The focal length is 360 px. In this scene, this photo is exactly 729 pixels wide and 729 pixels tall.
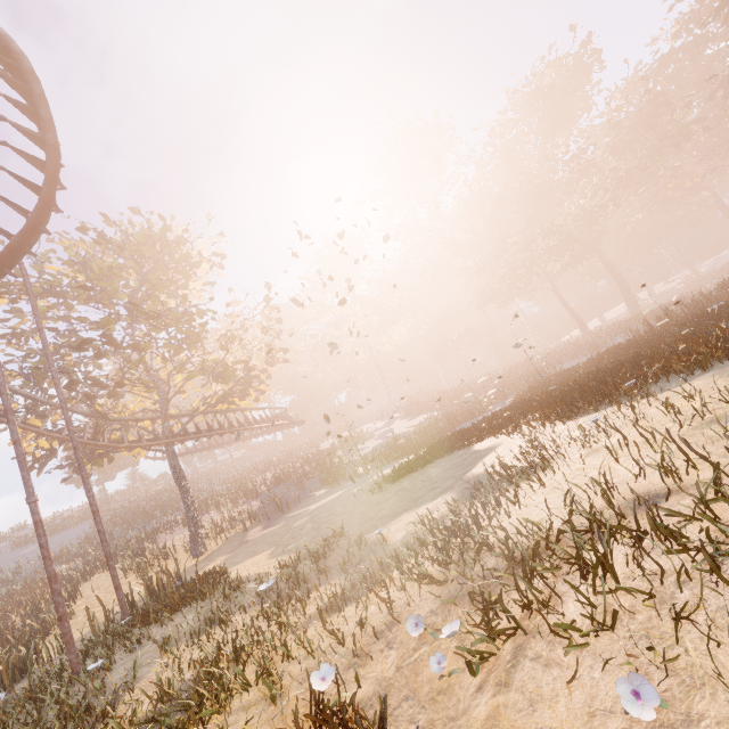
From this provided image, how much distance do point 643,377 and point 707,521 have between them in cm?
562

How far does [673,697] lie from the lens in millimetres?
2086

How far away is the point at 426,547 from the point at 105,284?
818 inches

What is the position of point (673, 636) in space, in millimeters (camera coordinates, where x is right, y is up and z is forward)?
(1843, -1619, 2172)

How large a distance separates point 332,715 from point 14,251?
1416 centimetres

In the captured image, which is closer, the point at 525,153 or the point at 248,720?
the point at 248,720

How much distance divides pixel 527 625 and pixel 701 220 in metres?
82.9

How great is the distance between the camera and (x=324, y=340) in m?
51.1

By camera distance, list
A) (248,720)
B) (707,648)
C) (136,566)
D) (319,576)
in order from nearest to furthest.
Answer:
(707,648) < (248,720) < (319,576) < (136,566)

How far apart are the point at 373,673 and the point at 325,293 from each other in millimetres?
51138

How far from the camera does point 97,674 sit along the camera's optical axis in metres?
6.48

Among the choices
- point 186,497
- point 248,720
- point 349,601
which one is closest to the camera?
point 248,720

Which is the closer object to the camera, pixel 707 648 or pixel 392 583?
pixel 707 648

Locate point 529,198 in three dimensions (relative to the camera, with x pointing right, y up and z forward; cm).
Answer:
(1933, 1947, 4281)

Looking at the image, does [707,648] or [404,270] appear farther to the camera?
[404,270]

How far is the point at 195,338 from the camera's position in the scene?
756 inches

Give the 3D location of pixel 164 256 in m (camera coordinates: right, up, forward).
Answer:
(-12.52, 6.74, 22.83)

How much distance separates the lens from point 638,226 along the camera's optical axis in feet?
206

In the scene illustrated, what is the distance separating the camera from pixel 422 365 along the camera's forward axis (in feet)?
250

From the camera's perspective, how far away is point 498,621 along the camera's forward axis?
11.4 feet

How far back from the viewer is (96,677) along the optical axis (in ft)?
20.5

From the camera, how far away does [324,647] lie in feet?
14.5

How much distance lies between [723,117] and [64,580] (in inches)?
2899
